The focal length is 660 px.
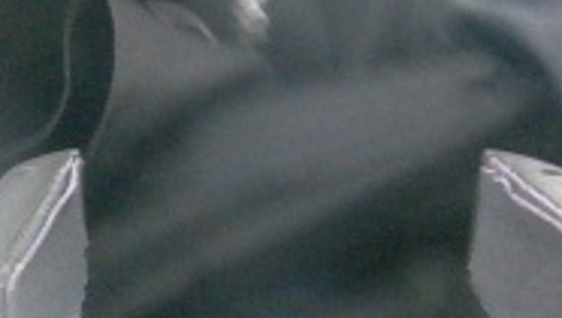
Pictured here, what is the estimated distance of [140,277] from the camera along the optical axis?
117 mm

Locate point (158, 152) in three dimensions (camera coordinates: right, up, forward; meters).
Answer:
(-0.024, 0.001, 0.127)

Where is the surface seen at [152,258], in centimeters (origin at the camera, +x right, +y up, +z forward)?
(-2.3, -1.8, 11.8)

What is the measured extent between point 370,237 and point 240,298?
28 millimetres

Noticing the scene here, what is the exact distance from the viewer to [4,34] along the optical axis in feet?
0.472

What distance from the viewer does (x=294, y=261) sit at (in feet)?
0.399

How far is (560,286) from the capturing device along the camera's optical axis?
0.258 feet

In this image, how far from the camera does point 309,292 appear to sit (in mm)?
122

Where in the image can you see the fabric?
[261, 140]

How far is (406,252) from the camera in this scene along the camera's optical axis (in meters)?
0.130

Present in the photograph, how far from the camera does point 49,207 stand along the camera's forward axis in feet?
0.255

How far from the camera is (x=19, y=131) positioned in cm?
14.1
